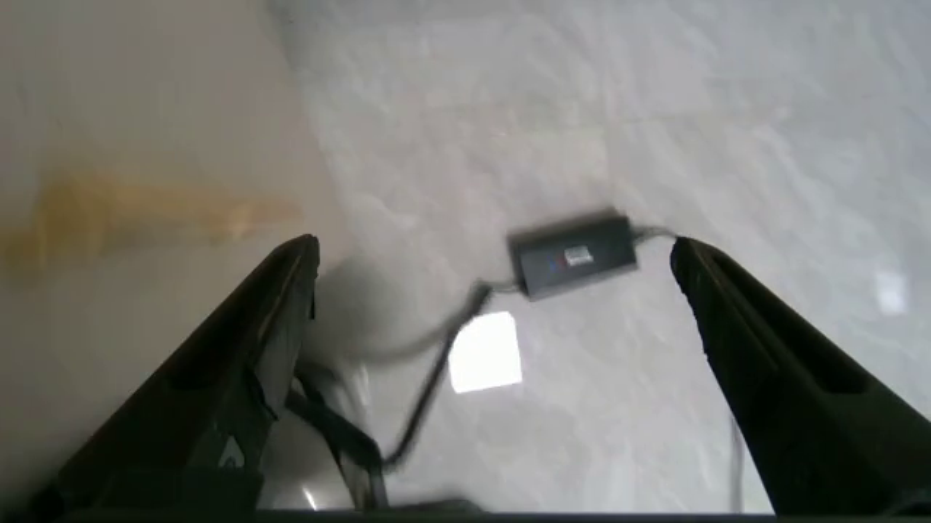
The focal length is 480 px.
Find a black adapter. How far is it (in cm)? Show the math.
Position in the image: (573, 253)
Endpoints: (516, 270), (633, 236)
Size in pixels = √((633 − 516)² + (270 − 236)²) = 122 px
Actual size ≈ 20.3 cm
Distance = focal length × actual size ÷ size in pixels = 480 × 20.3 ÷ 122 = 79.9 cm
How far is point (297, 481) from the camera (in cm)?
56.9
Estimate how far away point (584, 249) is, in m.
0.77
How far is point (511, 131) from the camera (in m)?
0.80
